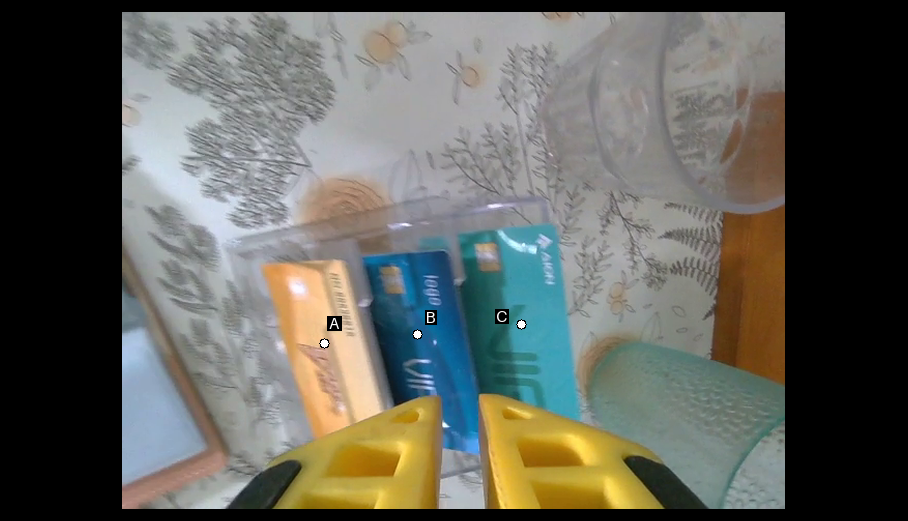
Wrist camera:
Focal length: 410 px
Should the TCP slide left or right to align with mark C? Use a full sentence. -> To bring the tool in line with mark C, nudge it right.
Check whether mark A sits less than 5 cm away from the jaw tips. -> no
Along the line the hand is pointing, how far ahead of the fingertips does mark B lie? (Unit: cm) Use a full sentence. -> The along-axis distance from the fingertips to mark B works out to 6 cm.
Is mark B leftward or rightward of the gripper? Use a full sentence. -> To reach mark B, the hand has to go left.
